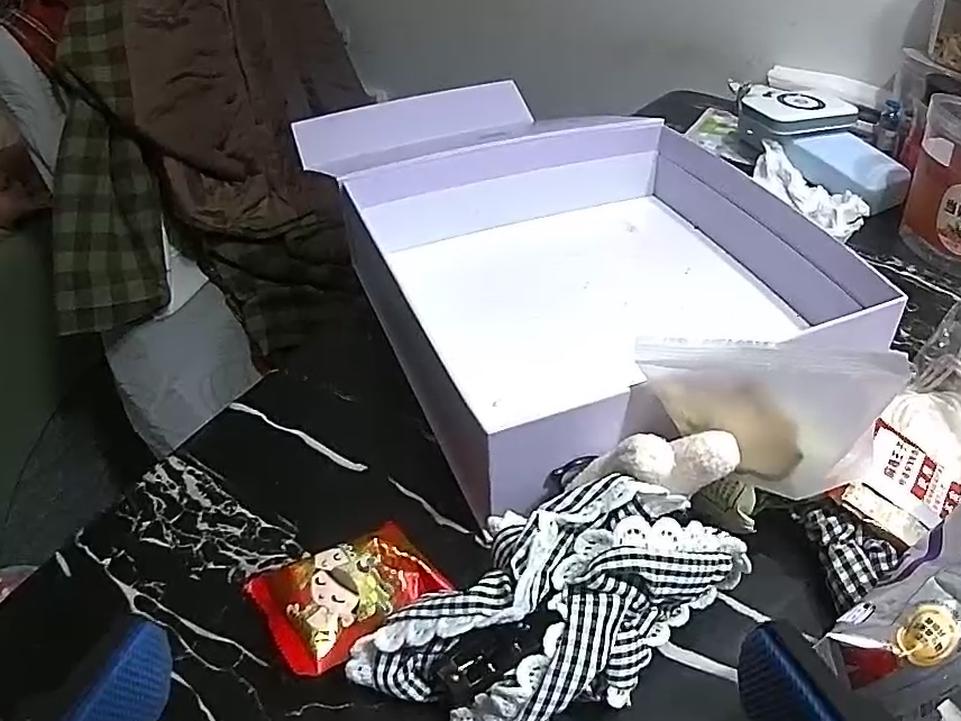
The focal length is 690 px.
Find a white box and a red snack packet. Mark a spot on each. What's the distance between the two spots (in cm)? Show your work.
White box: at (515, 249), depth ≈ 40.8 cm
Red snack packet: at (335, 594), depth ≈ 21.7 cm
Difference across the image ≈ 17.7 cm
Depth difference = 40.8 - 21.7 = 19.1 cm
Straight-line distance = √(difference across the image² + depth difference²) = √(17.7² + 19.1²) = 26.0 cm
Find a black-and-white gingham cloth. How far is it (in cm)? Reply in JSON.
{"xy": [603, 554], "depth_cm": 19.8}
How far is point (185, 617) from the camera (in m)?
0.250
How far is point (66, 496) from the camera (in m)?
0.987
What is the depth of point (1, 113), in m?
1.076
